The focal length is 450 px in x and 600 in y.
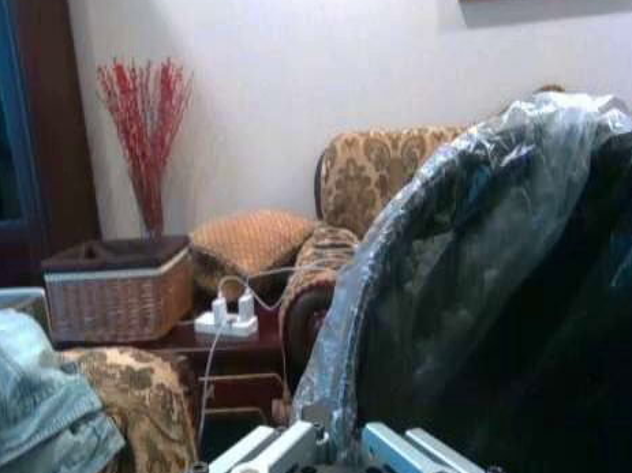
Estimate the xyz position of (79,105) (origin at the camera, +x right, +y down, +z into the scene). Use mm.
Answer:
(-1153, -478, 2167)

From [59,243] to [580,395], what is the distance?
2138mm

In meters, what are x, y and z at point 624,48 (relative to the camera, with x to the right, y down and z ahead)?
(1.398, -0.639, 2.068)

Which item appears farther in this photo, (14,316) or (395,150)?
(395,150)

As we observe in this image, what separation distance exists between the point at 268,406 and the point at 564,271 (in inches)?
50.88

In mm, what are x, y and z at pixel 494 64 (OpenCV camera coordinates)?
(825, -595, 2102)

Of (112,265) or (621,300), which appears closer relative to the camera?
(621,300)

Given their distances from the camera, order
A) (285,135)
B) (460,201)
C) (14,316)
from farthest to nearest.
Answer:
1. (285,135)
2. (14,316)
3. (460,201)

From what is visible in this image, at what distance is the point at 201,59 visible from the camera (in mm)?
2152

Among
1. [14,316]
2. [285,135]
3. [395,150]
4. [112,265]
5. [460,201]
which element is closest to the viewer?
[460,201]

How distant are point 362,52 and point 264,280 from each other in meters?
0.986

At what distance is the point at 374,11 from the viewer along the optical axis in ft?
6.870

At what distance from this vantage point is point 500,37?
2086mm

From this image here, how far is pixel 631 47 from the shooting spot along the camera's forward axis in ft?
6.774

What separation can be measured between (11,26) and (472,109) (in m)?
1.978

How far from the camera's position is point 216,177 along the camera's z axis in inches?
87.31

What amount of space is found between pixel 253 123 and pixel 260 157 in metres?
0.126

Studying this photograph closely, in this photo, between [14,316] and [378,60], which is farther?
[378,60]

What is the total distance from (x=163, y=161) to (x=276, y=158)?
1.752ft

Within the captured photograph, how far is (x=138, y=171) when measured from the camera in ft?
6.654

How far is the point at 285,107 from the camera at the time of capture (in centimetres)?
216.4

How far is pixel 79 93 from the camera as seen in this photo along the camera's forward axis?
2.173 m

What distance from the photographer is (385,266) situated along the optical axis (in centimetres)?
24.3
